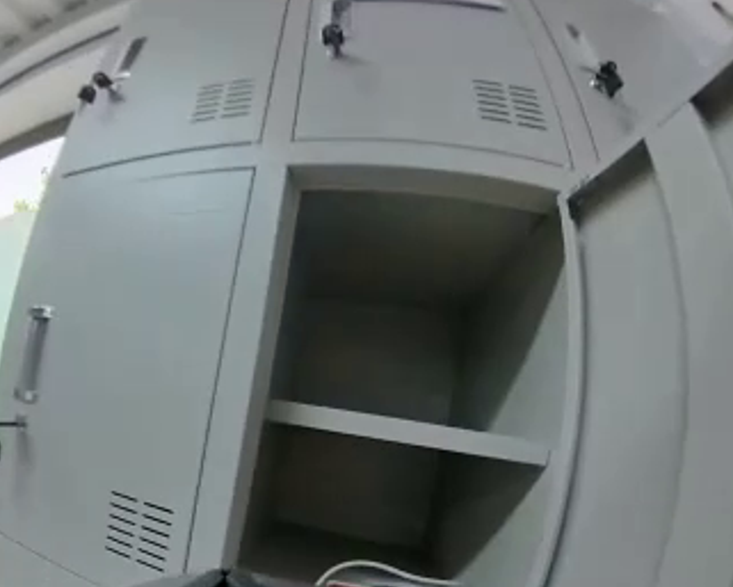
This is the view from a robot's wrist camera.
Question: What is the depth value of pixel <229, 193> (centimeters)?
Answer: 31.0 centimeters

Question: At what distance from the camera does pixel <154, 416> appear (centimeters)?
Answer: 23.2 centimeters

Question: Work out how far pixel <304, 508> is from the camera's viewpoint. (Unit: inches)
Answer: 21.7 inches

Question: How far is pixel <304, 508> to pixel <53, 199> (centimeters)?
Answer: 64.0 centimeters

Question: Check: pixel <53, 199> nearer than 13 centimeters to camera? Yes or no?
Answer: no

